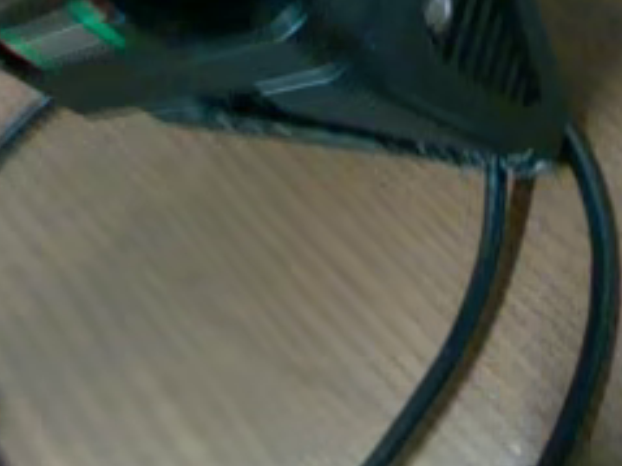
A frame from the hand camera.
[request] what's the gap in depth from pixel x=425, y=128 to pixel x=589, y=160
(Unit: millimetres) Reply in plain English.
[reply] About 40 mm.
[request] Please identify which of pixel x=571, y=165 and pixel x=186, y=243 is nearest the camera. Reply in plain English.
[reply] Pixel x=571, y=165 is the nearer one.
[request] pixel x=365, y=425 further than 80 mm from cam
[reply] Yep.
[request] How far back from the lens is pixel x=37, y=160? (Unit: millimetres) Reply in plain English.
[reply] Estimated at 242 mm.
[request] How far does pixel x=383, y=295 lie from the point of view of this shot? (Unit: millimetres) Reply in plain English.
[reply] 188 mm.
